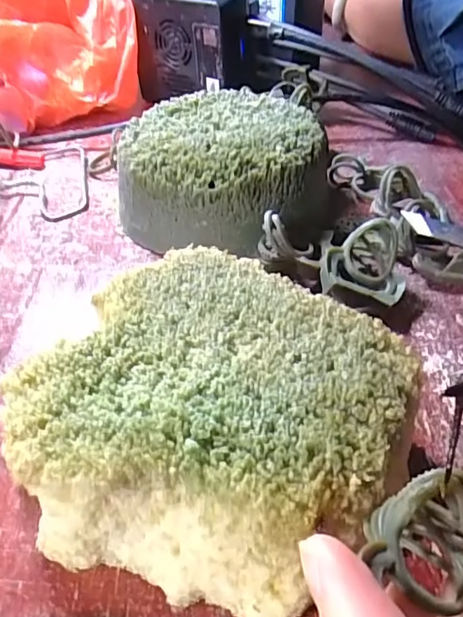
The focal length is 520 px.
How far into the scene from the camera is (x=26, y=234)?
276 millimetres

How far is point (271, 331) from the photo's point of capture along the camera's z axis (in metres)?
0.156

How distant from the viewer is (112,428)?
0.132 m

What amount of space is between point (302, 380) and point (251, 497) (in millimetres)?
35

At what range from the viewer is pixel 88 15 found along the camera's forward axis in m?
0.358

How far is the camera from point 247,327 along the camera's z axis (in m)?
0.158

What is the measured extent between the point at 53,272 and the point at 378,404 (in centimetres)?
17.7

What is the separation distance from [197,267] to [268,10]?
10.70 inches

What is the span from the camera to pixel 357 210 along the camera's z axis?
0.278m

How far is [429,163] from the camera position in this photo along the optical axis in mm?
317

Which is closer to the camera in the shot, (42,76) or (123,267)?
(123,267)

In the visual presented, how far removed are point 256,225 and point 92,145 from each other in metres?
0.165

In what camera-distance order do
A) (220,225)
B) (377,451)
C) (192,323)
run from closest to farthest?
(377,451) → (192,323) → (220,225)

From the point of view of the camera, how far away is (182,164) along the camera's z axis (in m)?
0.236

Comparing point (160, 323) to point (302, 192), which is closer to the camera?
point (160, 323)

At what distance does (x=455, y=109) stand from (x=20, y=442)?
0.313m

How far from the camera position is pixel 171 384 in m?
0.144

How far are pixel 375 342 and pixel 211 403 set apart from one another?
0.172 ft

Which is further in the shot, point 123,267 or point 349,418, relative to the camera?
point 123,267

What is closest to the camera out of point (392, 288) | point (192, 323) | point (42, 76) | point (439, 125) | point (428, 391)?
point (192, 323)

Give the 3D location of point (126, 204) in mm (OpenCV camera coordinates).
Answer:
(-52, -51, 259)

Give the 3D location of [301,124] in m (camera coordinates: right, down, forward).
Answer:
(0.035, -0.093, 0.261)

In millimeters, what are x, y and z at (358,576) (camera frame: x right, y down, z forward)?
(22, 46, 88)
